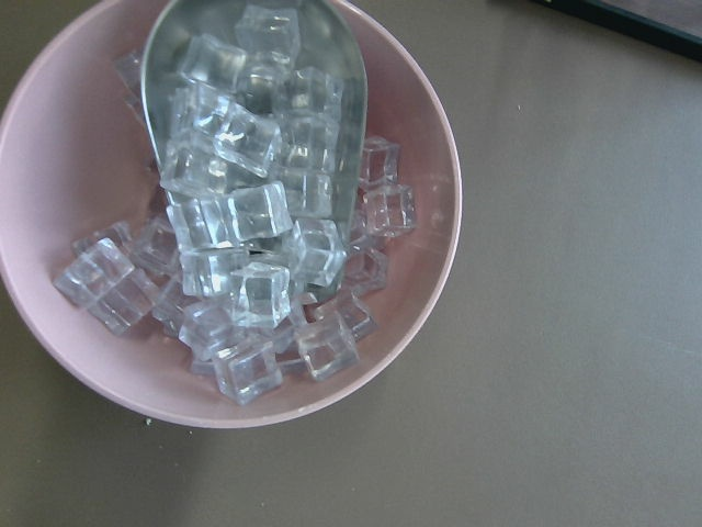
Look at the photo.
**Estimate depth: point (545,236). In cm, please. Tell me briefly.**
33.5 centimetres or so.

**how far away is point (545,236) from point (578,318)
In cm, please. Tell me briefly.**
I get 5.9 centimetres.

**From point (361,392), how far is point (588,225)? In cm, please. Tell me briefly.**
It's about 18.6 centimetres.

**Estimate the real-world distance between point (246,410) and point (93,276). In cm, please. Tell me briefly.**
They're about 9.5 centimetres apart.

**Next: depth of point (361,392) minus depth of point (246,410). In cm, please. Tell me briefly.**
The gap is 9.3 centimetres.

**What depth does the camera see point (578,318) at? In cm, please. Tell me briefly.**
Around 33.5 centimetres.

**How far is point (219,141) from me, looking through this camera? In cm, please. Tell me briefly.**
The depth is 22.5 centimetres.

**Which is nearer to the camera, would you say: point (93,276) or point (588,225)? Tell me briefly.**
Point (93,276) is the nearer one.

